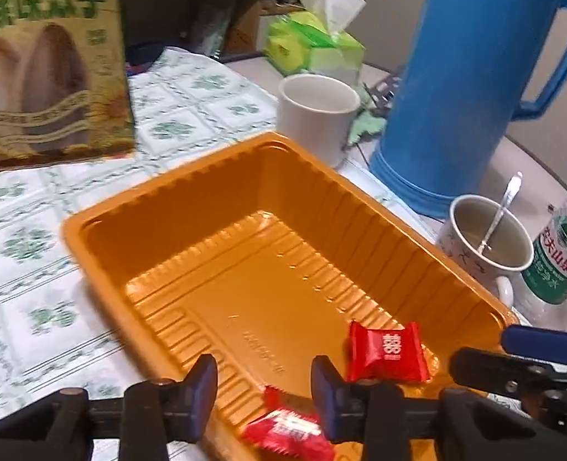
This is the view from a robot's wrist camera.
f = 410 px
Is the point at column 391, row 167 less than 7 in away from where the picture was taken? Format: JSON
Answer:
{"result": false}
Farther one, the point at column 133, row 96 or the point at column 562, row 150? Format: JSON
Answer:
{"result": "point at column 562, row 150"}
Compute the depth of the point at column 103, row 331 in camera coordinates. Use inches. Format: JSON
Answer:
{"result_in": 10.8}
